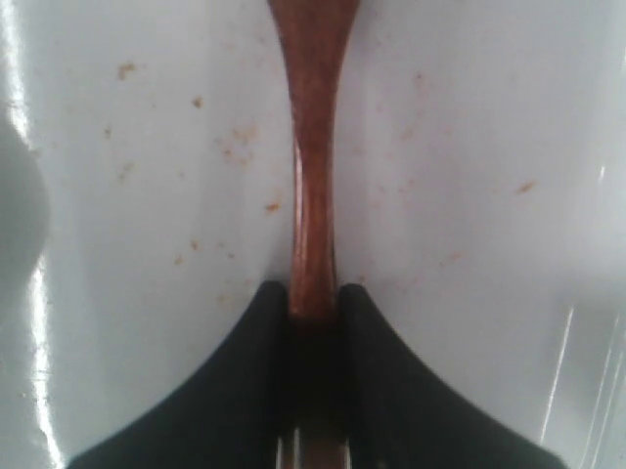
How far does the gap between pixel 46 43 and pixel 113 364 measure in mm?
78

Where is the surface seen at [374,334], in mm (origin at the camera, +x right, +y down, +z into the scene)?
(12, 23, 92)

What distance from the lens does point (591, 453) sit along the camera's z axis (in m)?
0.14

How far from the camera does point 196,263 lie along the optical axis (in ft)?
0.39

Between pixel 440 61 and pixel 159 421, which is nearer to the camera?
pixel 159 421

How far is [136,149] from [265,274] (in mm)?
43

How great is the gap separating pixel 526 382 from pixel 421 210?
0.06 m

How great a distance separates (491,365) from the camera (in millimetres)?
134

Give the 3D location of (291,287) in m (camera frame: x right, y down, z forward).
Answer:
(-0.004, 0.016, 0.103)

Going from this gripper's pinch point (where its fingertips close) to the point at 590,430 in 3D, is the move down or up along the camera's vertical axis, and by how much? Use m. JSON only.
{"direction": "down", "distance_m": 0.032}

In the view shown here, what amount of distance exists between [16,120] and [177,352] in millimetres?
67

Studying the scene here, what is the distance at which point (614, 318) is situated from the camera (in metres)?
0.14

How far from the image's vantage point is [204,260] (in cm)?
12.0

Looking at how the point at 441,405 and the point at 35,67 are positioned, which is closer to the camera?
the point at 441,405

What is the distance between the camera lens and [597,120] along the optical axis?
12.4 cm

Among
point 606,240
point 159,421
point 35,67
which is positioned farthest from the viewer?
point 606,240

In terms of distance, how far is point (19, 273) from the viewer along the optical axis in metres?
0.12

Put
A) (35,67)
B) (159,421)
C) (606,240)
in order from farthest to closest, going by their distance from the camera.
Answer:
(606,240)
(35,67)
(159,421)

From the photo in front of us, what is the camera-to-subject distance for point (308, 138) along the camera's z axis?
0.10 m

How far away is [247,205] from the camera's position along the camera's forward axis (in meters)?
0.12

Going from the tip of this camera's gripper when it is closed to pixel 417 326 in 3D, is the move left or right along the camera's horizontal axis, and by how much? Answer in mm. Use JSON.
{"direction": "right", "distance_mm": 29}

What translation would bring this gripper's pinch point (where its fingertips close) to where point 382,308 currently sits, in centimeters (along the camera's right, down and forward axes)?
(1.9, -0.7, 0.8)

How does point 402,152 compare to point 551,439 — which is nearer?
point 402,152

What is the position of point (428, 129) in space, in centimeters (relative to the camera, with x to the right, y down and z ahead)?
(2.9, -2.1, 12.0)

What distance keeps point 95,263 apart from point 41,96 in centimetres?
4.0

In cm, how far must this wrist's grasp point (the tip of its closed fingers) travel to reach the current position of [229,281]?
2.5
